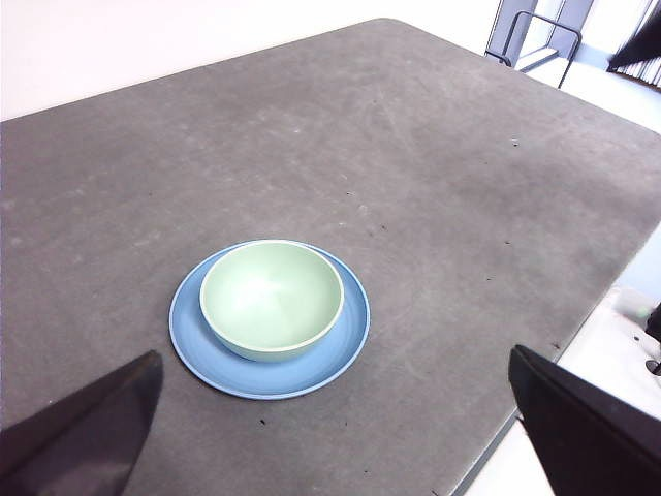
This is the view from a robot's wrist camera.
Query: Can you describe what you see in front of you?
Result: I see a pale green bowl sitting on a blue plate on a dark grey surface, with dark blurry gripper fingers at the lower edges of the view.
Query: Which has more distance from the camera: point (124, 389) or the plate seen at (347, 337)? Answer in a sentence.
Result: Checking the plate seen at (347, 337) against point (124, 389), the farther from the camera turns out to be the plate seen at (347, 337).
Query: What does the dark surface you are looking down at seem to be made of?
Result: It looks like stone or concrete, though it could be a laminate that imitates it.
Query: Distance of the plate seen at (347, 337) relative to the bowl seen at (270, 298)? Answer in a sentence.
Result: Going straight from the bowl seen at (270, 298) to the plate seen at (347, 337) covers 4 inches.
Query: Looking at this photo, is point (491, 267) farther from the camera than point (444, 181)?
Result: No.
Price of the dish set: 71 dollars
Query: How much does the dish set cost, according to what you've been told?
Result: 71 dollars
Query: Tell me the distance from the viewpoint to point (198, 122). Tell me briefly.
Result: From the lens, point (198, 122) is about 30 inches away.
